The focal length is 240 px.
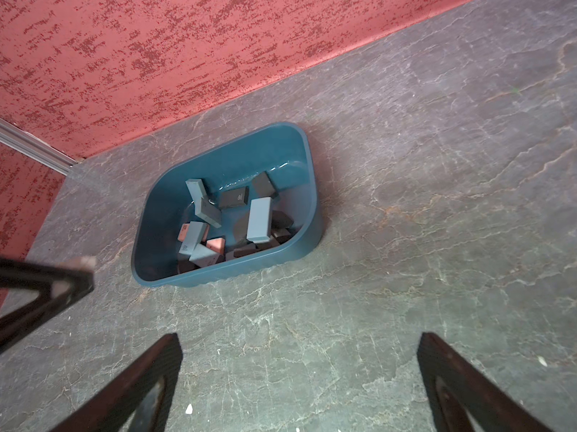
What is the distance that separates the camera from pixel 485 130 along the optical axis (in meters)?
0.261

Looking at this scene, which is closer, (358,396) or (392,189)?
(358,396)

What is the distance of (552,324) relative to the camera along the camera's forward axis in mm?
181

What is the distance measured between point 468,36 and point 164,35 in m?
0.478

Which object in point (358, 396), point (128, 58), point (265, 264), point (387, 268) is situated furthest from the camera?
point (128, 58)

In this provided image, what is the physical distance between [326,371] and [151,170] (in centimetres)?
47.3

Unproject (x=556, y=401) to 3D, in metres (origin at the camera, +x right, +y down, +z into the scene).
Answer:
(0.190, 0.123, 0.166)

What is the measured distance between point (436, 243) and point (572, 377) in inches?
4.77

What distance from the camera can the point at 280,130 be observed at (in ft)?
1.012

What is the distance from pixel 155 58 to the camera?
0.459 m

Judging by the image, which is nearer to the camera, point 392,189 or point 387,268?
point 387,268

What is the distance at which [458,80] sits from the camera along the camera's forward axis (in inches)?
11.81

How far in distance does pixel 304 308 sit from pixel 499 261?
0.189 m

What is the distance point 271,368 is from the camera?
0.254 m

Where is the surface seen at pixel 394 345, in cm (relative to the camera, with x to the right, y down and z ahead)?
(9.7, 11.0, 21.8)

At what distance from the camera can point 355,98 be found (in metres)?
0.360

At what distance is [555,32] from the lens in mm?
272

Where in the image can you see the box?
(304, 246)
